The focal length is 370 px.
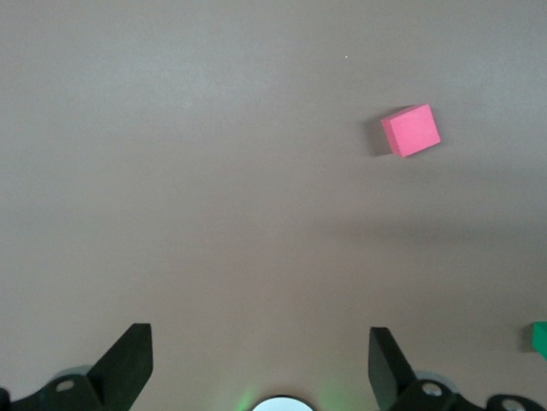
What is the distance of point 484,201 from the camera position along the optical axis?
606 millimetres

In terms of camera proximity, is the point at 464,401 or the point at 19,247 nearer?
the point at 464,401

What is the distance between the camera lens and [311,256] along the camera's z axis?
2.143 ft

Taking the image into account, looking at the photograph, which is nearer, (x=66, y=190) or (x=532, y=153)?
(x=532, y=153)

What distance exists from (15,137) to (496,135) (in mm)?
803

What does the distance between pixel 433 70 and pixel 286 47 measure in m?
0.23

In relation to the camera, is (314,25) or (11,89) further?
(11,89)

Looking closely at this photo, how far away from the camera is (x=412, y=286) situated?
2.138 ft

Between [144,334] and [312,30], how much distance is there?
0.54 m

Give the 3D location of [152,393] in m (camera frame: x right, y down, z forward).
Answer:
(-0.245, 0.382, 0.750)

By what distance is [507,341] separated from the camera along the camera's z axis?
26.07 inches

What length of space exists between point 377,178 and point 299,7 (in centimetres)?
29.4

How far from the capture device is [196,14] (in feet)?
1.88

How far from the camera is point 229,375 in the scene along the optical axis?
28.57 inches

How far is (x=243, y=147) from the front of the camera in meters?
0.62

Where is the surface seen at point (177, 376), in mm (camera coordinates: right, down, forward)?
(-191, 340, 735)

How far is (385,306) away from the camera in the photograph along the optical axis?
66.5 centimetres

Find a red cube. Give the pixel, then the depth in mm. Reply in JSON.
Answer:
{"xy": [411, 129], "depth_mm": 531}
